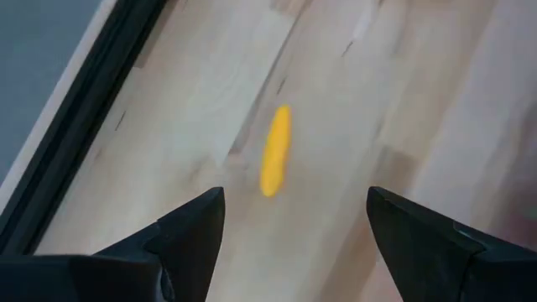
Forward gap along the approach axis between gripper tips and the yellow elongated fruit? Round it. 8 centimeters
